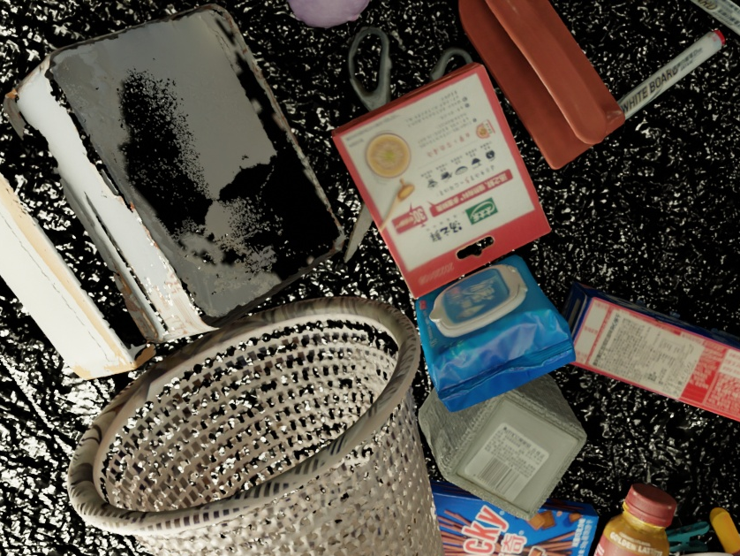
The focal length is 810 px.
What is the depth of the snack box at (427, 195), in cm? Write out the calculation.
Edges: (403, 95), (487, 264)
Physical size ≈ 13.3 cm
Apparent size = sqrt((487 - 403)^2 + (264 - 95)^2) = 189 px
Distance from the camera = focal length * physical size / apparent size = 810 * 13.3 / 189 = 57.0 cm
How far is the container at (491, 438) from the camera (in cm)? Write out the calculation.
Edges: (422, 432), (586, 433)
Physical size ≈ 12.1 cm
Apparent size = sqrt((586 - 422)^2 + (433 - 432)^2) = 164 px
Distance from the camera = focal length * physical size / apparent size = 810 * 12.1 / 164 = 59.8 cm
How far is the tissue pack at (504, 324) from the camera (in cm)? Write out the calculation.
Edges: (429, 377), (563, 317)
Physical size ≈ 10.1 cm
Apparent size = sqrt((563 - 429)^2 + (377 - 317)^2) = 147 px
Distance from the camera = focal length * physical size / apparent size = 810 * 10.1 / 147 = 55.7 cm
